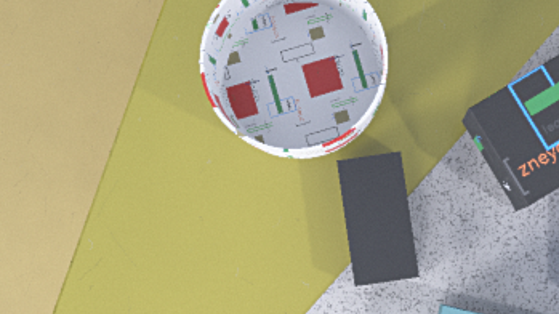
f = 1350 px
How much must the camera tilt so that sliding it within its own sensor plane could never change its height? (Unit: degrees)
approximately 6°
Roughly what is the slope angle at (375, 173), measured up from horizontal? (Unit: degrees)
approximately 0°
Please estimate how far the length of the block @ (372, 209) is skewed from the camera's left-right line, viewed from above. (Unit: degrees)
approximately 82°
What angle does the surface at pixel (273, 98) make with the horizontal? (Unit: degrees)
approximately 0°
